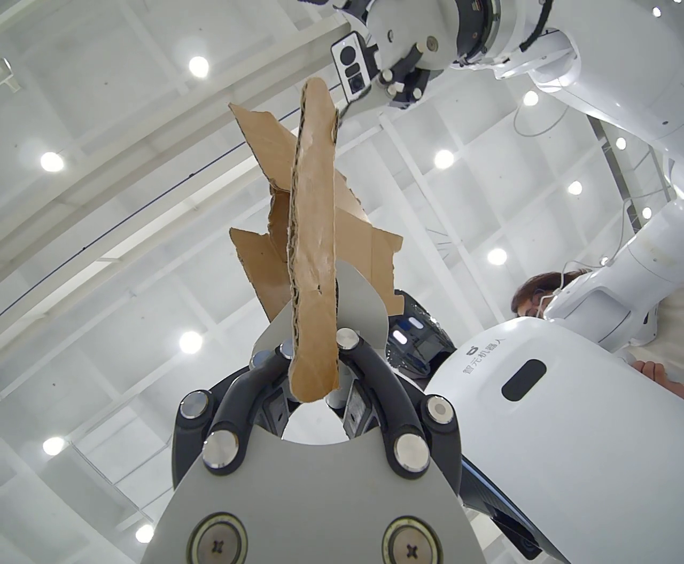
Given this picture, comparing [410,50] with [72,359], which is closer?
[410,50]

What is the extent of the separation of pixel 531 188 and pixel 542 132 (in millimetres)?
895

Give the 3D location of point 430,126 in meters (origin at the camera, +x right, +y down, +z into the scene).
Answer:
(1.556, -2.187, 3.662)

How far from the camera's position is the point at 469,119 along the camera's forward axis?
3.692 metres

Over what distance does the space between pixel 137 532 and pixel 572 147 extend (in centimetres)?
1063.0

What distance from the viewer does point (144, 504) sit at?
441.8 cm

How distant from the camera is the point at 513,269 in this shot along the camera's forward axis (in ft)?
14.291

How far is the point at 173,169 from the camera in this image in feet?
10.819

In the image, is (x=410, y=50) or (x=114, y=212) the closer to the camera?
(x=410, y=50)

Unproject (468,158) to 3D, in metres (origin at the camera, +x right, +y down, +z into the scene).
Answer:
(2.195, -1.768, 3.782)

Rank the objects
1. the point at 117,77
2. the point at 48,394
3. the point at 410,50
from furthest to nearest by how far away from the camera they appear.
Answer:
the point at 48,394 → the point at 117,77 → the point at 410,50

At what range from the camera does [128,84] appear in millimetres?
2945

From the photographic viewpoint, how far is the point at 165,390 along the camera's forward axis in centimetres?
394.9

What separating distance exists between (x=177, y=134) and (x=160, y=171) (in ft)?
1.779

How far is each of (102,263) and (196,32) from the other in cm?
313.0

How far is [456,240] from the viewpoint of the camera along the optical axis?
4052 mm

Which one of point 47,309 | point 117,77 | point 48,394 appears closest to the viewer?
point 117,77

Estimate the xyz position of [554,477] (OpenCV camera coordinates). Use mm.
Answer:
(248, 219, 245)

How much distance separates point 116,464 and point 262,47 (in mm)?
6827

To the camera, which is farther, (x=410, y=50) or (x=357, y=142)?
(x=357, y=142)

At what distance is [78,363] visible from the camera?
3.827 meters

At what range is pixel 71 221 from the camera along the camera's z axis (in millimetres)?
3142

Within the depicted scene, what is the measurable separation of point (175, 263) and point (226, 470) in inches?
162.11
